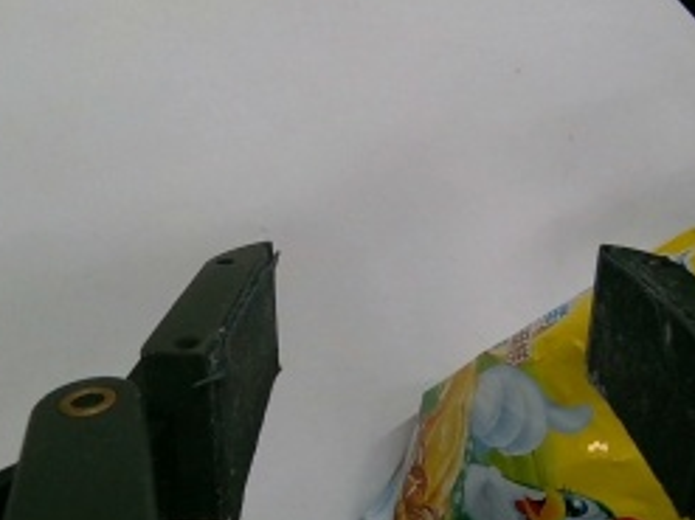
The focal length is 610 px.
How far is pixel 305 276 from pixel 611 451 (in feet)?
0.480

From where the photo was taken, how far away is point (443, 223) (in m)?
0.310

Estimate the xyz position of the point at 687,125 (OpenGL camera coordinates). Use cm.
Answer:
(26.0, 10.3, -45.7)

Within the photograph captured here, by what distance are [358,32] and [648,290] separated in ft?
1.013

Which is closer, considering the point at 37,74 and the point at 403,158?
the point at 37,74

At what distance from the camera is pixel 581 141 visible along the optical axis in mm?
393

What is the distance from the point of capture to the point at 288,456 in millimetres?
221

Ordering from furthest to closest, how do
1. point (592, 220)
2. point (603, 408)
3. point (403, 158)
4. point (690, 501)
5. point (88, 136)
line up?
point (592, 220)
point (403, 158)
point (88, 136)
point (603, 408)
point (690, 501)

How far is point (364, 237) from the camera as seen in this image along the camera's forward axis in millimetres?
287

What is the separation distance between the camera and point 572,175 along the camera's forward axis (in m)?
0.372

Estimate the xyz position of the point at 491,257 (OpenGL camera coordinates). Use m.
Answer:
(0.074, 0.001, -0.312)

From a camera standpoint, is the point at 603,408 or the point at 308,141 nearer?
the point at 603,408

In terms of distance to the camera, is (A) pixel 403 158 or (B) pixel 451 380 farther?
(A) pixel 403 158

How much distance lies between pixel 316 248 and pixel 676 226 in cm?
25.5

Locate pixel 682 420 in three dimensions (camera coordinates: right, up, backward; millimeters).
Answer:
(44, -21, -77)

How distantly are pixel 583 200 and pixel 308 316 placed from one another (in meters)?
0.202

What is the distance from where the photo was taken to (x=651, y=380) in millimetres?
85

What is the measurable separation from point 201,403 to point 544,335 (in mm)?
130

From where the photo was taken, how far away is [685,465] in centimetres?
7.6

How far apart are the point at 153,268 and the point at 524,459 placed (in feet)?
0.502

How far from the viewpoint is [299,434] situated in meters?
0.227

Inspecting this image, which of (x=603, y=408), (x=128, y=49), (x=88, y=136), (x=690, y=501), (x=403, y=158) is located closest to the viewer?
(x=690, y=501)

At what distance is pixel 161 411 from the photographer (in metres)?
0.074
